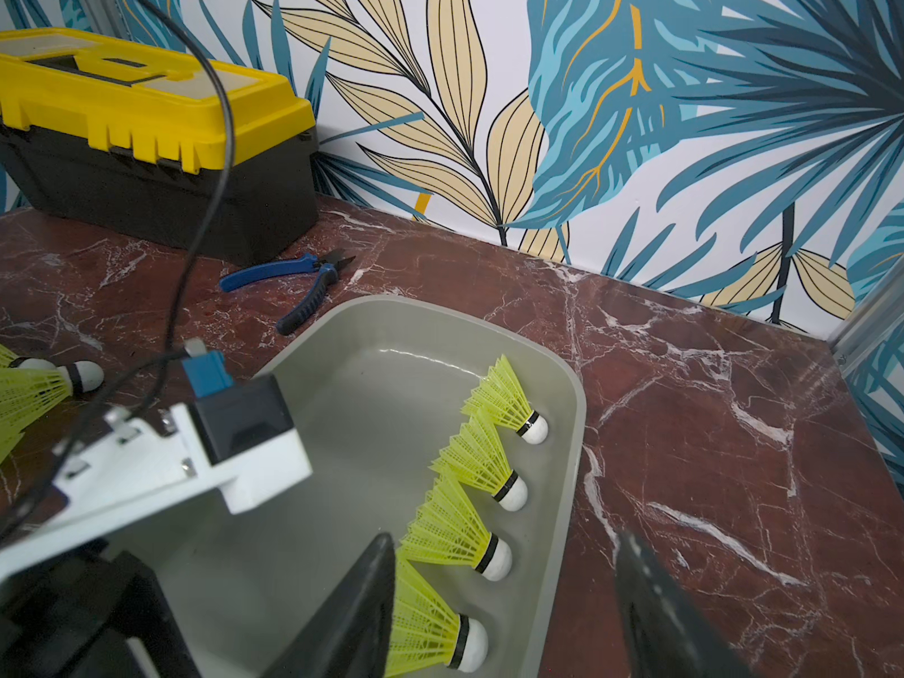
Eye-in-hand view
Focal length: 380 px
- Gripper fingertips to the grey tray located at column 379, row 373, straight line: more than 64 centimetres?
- nope
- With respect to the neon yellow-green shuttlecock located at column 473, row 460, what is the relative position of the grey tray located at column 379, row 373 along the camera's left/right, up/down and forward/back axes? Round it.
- 11 centimetres left, then 5 centimetres up, then 10 centimetres forward
